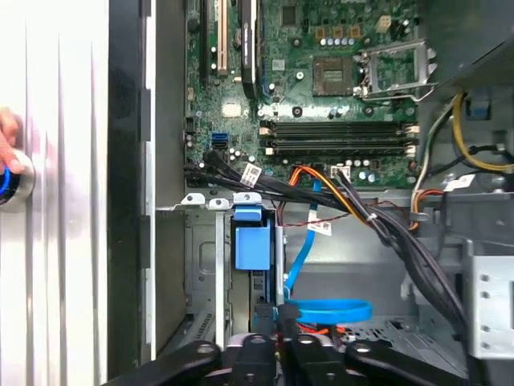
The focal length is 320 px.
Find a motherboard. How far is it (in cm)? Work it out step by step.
Pixel: (277, 74)
Edges: (186, 94), (396, 94)
Apparent size = 396 - 186 = 210 px
Real size ≈ 21.9 cm
Depth = focal length * real size / apparent size = 320 * 21.9 / 210 = 33.4 cm
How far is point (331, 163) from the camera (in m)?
0.32
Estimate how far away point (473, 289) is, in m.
0.19
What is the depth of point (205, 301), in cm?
35.3
